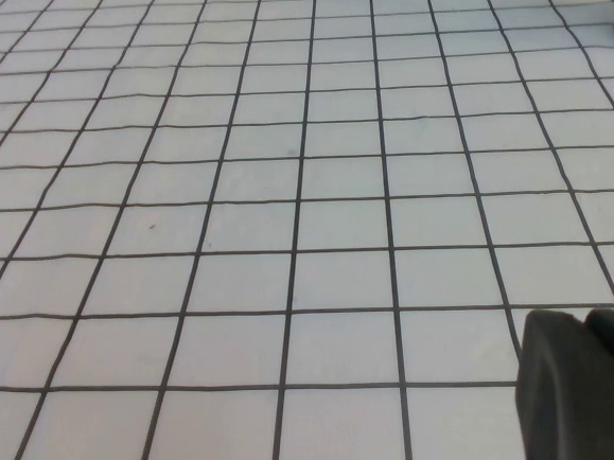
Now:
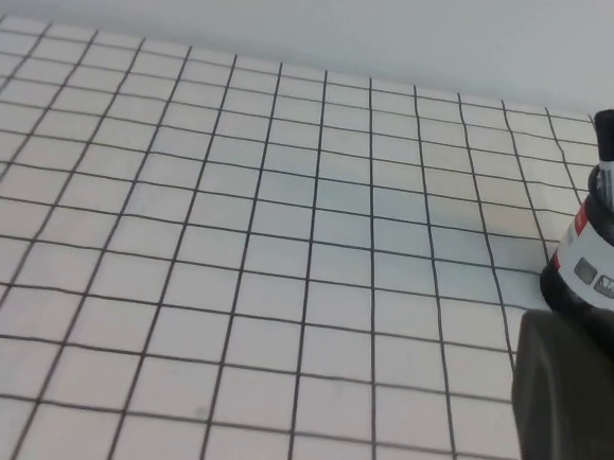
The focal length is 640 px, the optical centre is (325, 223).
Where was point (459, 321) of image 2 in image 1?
[538, 65]
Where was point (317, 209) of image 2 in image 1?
[376, 15]
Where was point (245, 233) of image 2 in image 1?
[308, 40]
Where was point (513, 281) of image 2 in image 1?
[590, 31]
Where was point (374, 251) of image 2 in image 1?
[439, 33]
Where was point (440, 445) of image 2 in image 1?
[536, 145]
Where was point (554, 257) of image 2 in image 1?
out of view
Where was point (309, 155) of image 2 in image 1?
out of view
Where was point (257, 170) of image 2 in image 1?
[311, 0]
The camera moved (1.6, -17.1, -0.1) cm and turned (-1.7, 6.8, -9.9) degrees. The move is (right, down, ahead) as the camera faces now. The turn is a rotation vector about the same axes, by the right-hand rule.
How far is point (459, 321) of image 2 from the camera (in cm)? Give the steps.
In image 1: (538, 65)
Lens distortion: small
Without the rotation = (538, 65) rotated by (1.7, -6.8, 9.9) degrees = (483, 82)
Shift in y = 82 - 321 = -239 px
Pixels from centre = 82 - 223 = -141 px
Depth = (focal length × move down - pixels from centre × move ahead) / shift = (640 × (-17.1) - (-141) × (-0.1)) / (-239) = (-10944 - 14.1) / (-239) = -10958.1 / (-239) = 45.8 cm
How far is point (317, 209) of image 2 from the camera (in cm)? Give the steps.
In image 1: (376, 15)
Lens distortion: small
Without the rotation = (376, 15) rotated by (1.7, -6.8, 9.9) degrees = (337, 1)
Shift in y = 1 - 209 = -208 px
Pixels from centre = 1 - 223 = -222 px
Depth = (focal length × move down - pixels from centre × move ahead) / shift = (640 × (-17.1) - (-222) × (-0.1)) / (-208) = (-10944 - 22.2) / (-208) = -10966.2 / (-208) = 52.7 cm
